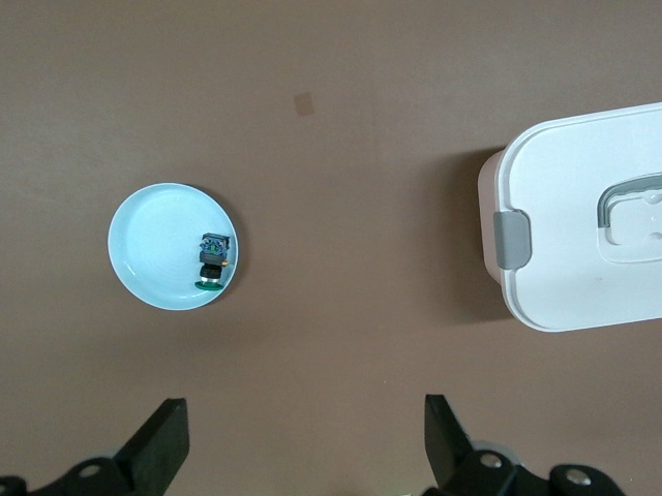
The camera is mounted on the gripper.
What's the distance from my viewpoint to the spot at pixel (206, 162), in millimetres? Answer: ~568 millimetres
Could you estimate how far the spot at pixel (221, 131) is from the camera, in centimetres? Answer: ~56.0 centimetres
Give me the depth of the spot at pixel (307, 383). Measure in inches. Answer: ~24.9 inches
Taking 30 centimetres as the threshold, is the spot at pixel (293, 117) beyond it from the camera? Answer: yes
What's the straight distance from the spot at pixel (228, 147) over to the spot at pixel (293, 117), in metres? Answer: ~0.101 metres
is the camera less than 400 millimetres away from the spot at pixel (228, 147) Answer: no
